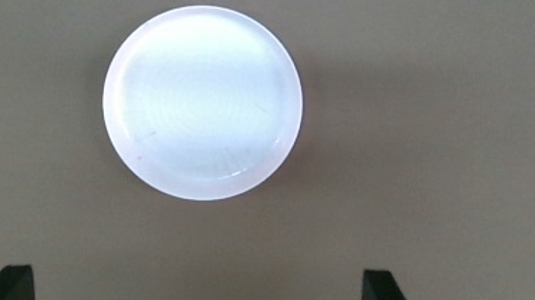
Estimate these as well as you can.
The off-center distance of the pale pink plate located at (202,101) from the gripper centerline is 2.1 centimetres to the left.
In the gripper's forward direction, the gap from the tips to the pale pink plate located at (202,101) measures 37.1 centimetres.
